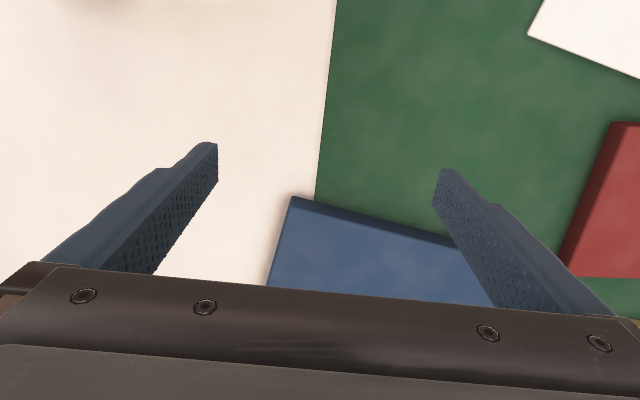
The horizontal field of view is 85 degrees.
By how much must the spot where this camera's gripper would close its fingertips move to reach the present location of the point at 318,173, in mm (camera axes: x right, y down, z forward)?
(-7, -17, 219)

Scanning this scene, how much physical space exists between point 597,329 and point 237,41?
37.9cm

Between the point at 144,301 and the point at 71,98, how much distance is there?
0.425 m

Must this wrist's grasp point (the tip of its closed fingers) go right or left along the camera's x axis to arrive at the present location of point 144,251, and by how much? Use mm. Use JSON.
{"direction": "left", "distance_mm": 65}

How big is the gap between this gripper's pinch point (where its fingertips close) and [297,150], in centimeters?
21.8

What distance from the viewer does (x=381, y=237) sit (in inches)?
16.73

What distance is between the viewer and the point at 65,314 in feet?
0.215

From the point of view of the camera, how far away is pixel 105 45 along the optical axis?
36.9cm

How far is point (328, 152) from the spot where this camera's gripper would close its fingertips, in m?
0.211

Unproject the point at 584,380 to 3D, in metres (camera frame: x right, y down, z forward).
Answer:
(0.049, 0.033, 0.065)

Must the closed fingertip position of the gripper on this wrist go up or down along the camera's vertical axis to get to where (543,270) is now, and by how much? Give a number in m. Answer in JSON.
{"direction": "down", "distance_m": 0.038}

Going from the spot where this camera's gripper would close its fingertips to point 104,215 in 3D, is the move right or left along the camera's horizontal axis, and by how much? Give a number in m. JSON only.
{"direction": "left", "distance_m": 0.077}

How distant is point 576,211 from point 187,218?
0.477 m

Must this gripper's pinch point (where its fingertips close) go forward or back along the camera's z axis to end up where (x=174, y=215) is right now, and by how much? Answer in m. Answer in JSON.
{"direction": "back", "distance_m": 0.064}

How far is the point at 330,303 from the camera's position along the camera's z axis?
0.249ft

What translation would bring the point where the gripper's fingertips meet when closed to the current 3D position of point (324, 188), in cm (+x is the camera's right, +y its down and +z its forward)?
(0.1, 0.1, 22.7)

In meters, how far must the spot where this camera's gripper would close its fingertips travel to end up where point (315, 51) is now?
0.217

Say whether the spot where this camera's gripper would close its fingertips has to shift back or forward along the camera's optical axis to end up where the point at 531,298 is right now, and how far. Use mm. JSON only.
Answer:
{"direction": "back", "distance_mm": 95}

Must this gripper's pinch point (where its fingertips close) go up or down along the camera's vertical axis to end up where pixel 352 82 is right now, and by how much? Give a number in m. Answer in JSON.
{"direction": "up", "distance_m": 0.112}

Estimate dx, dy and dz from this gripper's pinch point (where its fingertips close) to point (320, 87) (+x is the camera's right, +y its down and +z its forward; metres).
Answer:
(-0.004, -0.109, 0.180)
